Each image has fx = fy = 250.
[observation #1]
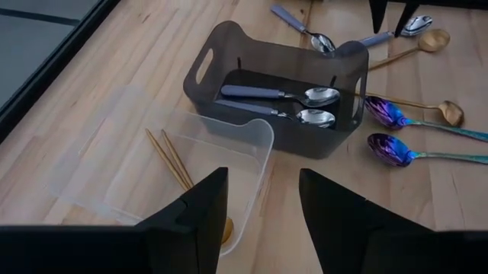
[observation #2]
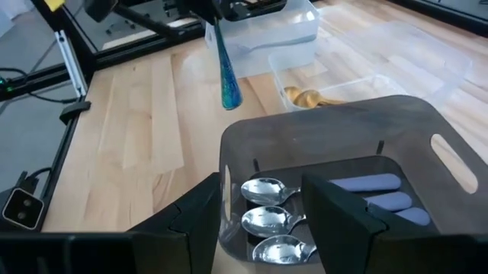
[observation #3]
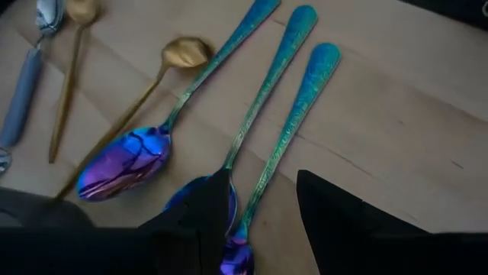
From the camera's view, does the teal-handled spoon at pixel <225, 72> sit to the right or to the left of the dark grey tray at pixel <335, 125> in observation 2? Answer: left
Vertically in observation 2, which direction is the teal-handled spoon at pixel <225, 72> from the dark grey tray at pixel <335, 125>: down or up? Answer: up
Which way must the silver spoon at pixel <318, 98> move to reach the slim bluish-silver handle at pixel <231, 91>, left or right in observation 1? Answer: left
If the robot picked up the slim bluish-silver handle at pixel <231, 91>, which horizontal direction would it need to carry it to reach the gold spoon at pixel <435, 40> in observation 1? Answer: right
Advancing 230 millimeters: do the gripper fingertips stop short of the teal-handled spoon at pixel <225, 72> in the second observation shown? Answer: no
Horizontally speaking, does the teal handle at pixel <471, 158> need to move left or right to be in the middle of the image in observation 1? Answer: left
